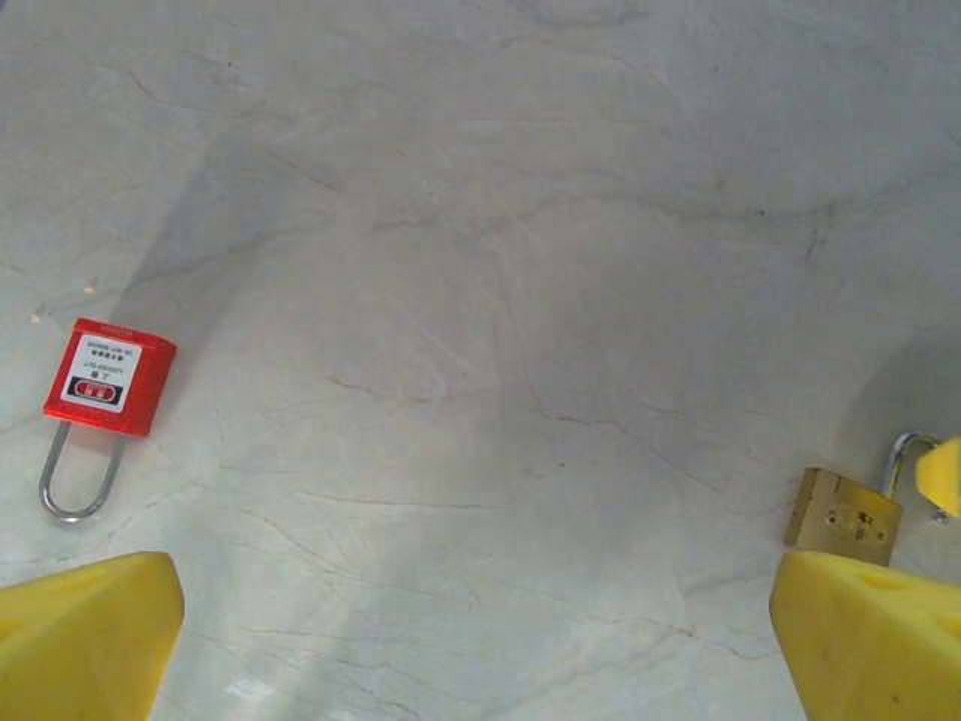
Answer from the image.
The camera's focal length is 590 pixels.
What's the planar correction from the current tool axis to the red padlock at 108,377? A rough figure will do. left: 16 centimeters; down: 5 centimeters
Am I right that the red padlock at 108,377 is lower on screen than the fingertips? no
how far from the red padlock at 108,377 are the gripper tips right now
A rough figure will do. 23 centimeters
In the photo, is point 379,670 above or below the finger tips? below
